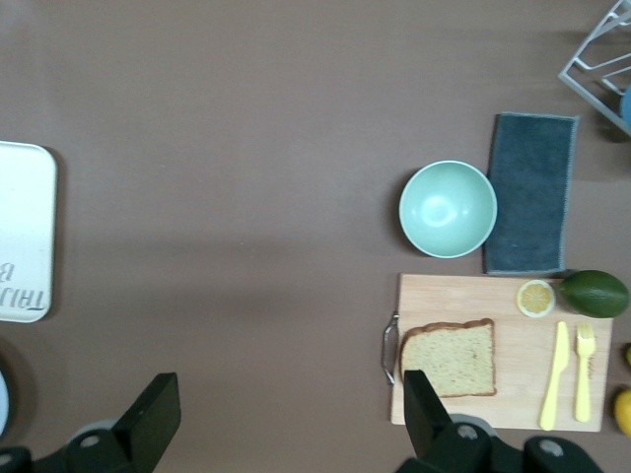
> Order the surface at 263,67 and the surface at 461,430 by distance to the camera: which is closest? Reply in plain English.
the surface at 461,430
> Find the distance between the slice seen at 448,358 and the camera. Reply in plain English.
Roughly 572 mm.
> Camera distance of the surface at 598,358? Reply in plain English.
Close to 582 mm.
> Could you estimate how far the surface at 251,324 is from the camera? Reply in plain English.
I'd say 582 mm.
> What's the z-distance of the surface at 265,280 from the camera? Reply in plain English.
576 mm or so.
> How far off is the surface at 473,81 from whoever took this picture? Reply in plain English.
It's about 556 mm away.
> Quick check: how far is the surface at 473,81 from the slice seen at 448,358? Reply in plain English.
Looks like 413 mm.
